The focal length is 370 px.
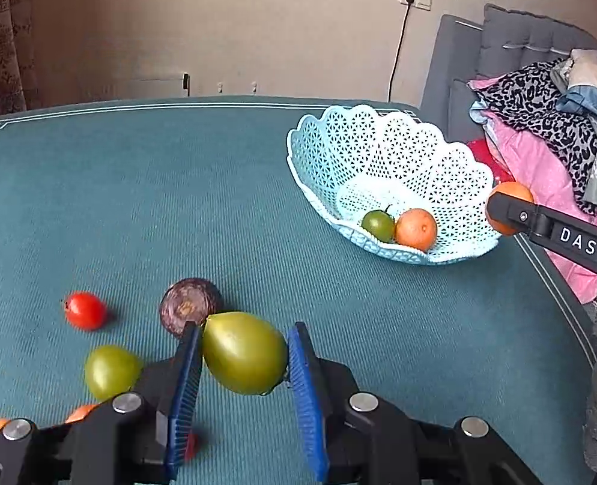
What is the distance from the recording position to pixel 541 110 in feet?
4.12

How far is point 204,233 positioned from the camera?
0.30 metres

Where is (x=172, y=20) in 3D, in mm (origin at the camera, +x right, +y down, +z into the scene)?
(-440, -836, 1144)

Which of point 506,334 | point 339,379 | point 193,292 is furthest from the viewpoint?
point 506,334

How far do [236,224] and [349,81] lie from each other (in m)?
1.45

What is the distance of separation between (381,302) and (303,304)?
64 mm

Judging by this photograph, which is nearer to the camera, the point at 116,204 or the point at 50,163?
the point at 116,204

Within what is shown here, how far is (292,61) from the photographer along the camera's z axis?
1.41 meters

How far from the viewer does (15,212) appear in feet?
0.88

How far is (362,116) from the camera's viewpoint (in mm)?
392

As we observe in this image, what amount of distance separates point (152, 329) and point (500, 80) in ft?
5.71

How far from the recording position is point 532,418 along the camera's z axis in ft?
0.73

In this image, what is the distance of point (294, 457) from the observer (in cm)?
18.9

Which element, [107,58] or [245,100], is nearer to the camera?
[245,100]

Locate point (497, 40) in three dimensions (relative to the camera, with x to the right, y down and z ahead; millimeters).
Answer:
(953, -905, 1335)

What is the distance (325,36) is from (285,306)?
4.702 feet

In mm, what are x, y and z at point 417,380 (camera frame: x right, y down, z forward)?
(86, 96, 238)

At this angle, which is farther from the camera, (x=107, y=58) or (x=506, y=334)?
(x=107, y=58)

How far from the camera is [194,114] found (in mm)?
463

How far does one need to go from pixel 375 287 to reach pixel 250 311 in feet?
0.34

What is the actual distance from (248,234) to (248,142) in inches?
6.33

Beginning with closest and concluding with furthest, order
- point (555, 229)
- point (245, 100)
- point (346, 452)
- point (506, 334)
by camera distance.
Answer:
point (346, 452) → point (555, 229) → point (506, 334) → point (245, 100)

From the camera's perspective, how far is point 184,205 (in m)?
0.32
